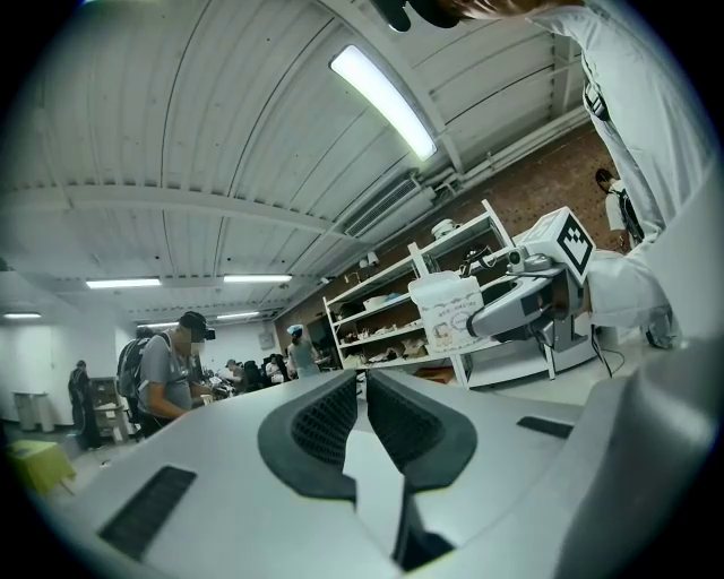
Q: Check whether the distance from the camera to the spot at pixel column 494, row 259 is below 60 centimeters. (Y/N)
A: N
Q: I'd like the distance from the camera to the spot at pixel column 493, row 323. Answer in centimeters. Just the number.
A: 13.9
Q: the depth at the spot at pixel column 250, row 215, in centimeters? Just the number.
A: 173.6
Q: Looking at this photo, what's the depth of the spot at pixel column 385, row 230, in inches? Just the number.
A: 113.0
